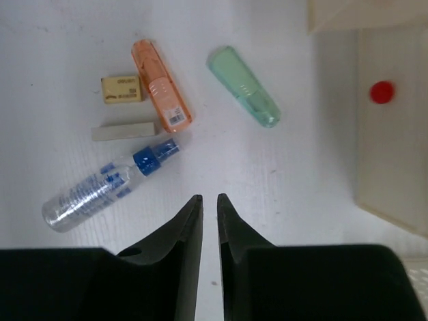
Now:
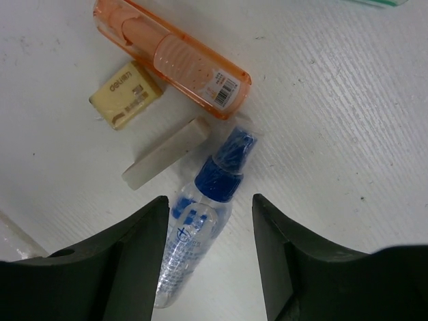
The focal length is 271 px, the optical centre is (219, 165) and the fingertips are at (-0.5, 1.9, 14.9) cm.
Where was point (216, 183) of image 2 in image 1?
[146, 160]
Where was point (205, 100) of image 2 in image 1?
[164, 116]
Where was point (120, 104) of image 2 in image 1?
[117, 91]
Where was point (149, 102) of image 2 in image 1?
[133, 100]
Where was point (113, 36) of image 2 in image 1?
[136, 59]
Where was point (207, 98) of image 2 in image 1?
[166, 116]
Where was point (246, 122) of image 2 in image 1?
[178, 139]
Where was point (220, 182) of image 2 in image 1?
[149, 160]
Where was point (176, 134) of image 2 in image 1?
[137, 124]
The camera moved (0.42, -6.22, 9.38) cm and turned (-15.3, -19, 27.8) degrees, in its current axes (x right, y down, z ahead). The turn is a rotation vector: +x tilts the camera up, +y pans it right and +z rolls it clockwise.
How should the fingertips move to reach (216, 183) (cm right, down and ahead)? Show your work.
Same point in image 1: (146, 160)
Lens distortion: small
Without the rotation = (146, 160) rotated by (15.3, 19, -27.8) degrees = (222, 103)
Parallax in y = 103 - 183 = -80 px
Pixels from centre = 103 - 165 = -62 px
Depth = (focal length * move down - pixels from centre * move ahead) / parallax = (271 * (-6.22) - (-62) * 9.38) / (-80) = (-1685.62 - (-581.56)) / (-80) = -1104.06 / (-80) = 13.8 cm
Right of the camera = (x - centre x) * depth / focal length = (216 - 219) * 13.8 / 271 = -0.2 cm
Down from the camera = (y - centre y) * depth / focal length = (183 - 165) * 13.8 / 271 = 0.9 cm
Offset = (right, down, depth) - fingertips = (-0.2, 0.9, 13.8) - (-0.5, 1.9, 14.9) = (0.3, -1.0, -1.1) cm
Would the fingertips close on that exact spot? maybe
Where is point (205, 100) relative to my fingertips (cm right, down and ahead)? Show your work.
Same point in image 1: (164, 116)
Lens distortion: small
Without the rotation = (164, 116) rotated by (15.3, 19, -27.8) degrees = (216, 52)
Parallax in y = 52 - 100 = -48 px
Pixels from centre = 52 - 165 = -113 px
Depth = (focal length * move down - pixels from centre * move ahead) / parallax = (271 * (-6.22) - (-113) * 9.38) / (-48) = (-1685.62 - (-1059.94)) / (-48) = -625.68 / (-48) = 13.0 cm
Right of the camera = (x - centre x) * depth / focal length = (205 - 219) * 13.0 / 271 = -0.7 cm
Down from the camera = (y - centre y) * depth / focal length = (100 - 165) * 13.0 / 271 = -3.1 cm
Offset = (right, down, depth) - fingertips = (-0.7, -3.1, 13.0) - (-0.5, 1.9, 14.9) = (-0.2, -5.0, -1.9) cm
Would the fingertips close on that exact spot? no
